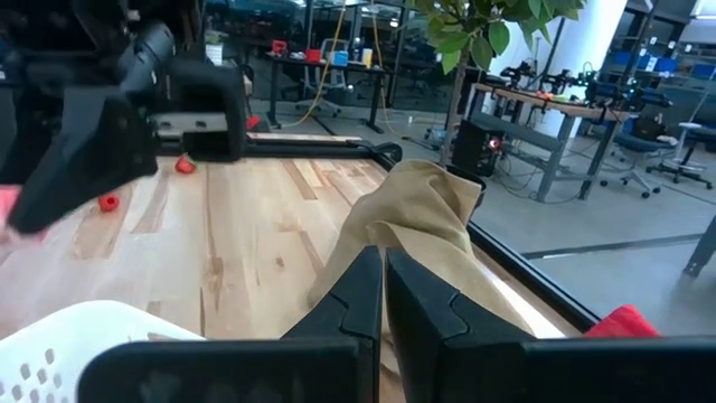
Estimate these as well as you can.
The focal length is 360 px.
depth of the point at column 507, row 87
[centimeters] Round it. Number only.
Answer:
328
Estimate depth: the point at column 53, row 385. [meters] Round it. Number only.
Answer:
0.19
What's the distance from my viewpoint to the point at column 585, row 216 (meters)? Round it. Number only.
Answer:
2.98
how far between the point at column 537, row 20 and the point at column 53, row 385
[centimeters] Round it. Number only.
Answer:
42
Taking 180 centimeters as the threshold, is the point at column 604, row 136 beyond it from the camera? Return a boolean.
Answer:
True
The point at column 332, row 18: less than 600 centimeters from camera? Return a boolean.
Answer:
True
